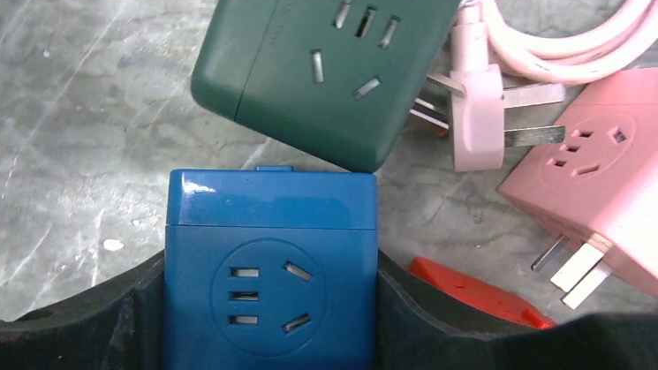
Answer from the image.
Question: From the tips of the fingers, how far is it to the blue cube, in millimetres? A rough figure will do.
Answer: 44 millimetres

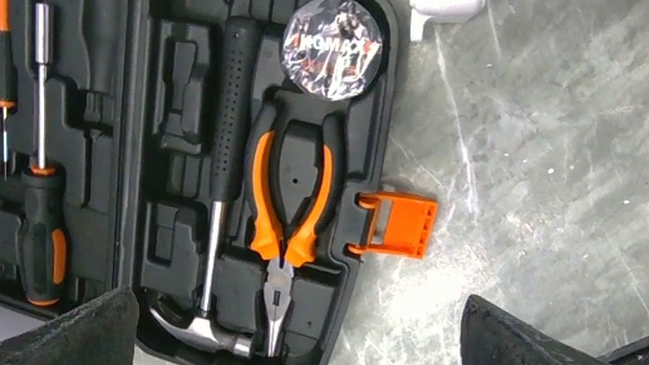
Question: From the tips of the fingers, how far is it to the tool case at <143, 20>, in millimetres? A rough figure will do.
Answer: 219 millimetres

